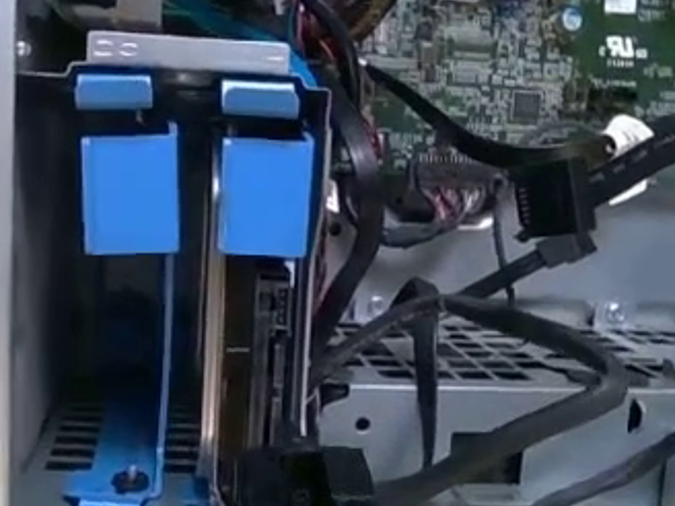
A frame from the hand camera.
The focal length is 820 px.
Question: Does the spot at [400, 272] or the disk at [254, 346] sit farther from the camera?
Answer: The spot at [400, 272]

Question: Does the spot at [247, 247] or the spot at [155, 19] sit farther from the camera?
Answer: The spot at [155, 19]

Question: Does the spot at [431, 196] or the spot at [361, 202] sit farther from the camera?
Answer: The spot at [431, 196]

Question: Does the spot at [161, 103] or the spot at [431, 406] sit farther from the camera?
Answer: The spot at [431, 406]

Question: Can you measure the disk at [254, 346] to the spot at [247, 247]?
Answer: 2.5 cm

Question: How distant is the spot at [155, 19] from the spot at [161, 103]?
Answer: 5.2 cm

